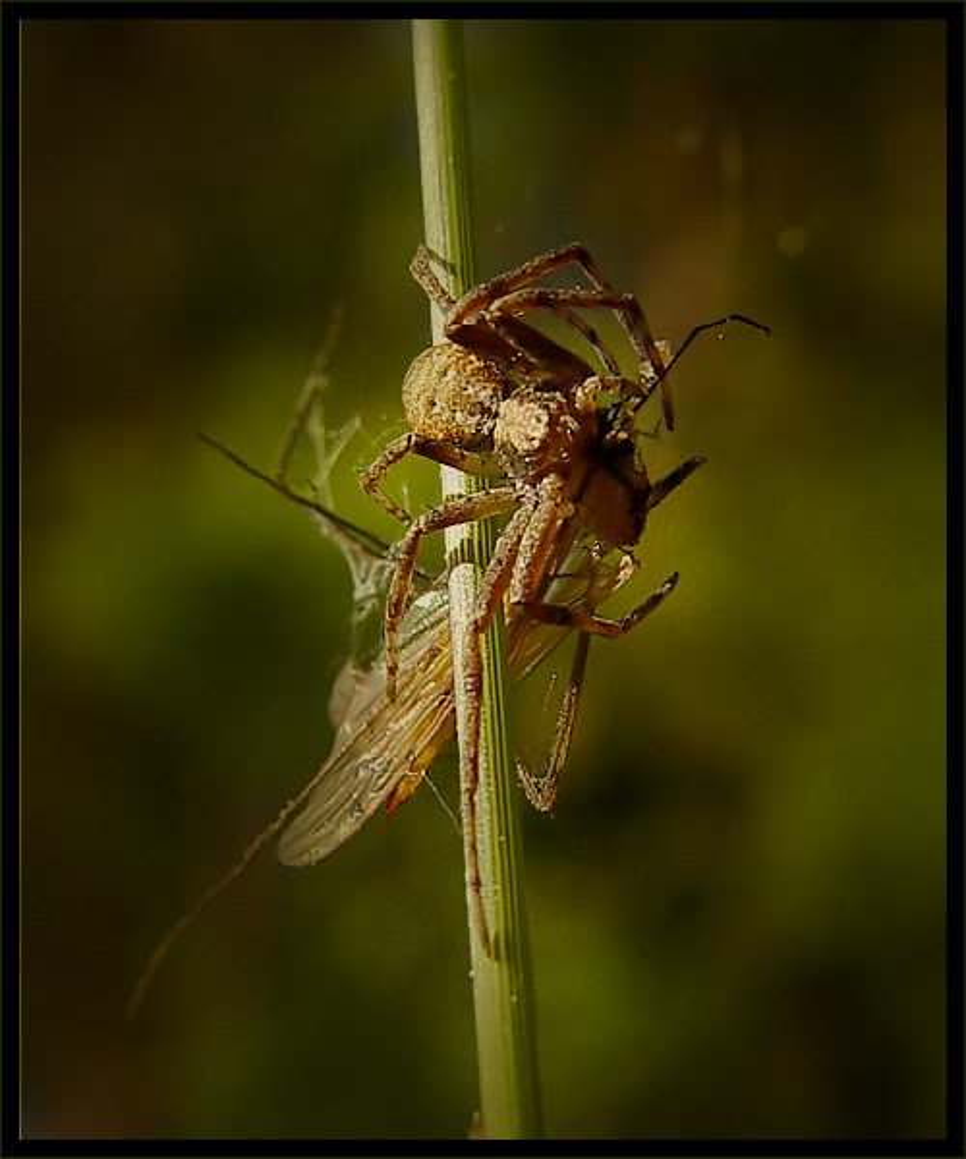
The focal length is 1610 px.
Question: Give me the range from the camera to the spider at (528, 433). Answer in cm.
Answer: 5.6 cm or so.

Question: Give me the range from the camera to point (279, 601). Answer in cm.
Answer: 7.9 cm or so.

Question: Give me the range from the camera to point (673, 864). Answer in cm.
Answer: 7.7 cm or so.

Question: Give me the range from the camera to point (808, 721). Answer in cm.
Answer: 7.7 cm or so.

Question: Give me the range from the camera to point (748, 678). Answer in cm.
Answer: 7.9 cm or so.

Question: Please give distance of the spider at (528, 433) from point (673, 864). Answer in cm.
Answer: The distance is about 2.9 cm.

